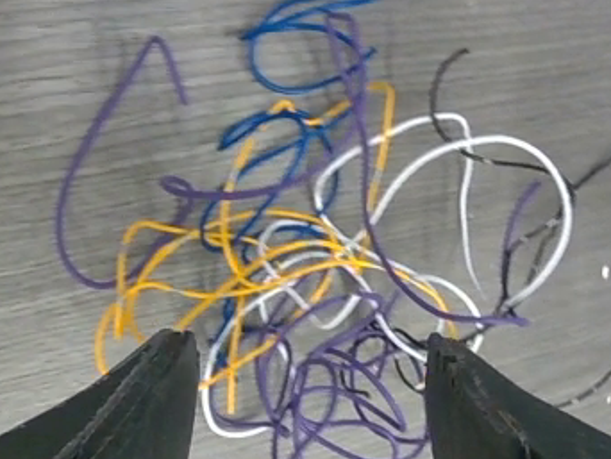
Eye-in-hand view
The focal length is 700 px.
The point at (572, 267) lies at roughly 28.8 cm from the camera.
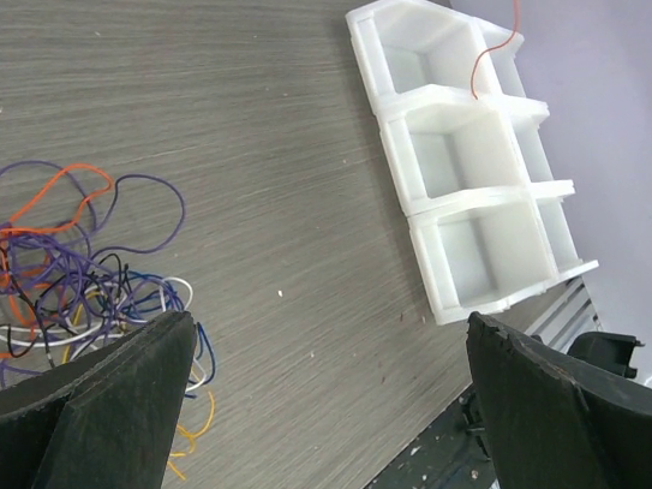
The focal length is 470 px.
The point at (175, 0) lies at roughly 42.9 cm from the camera.
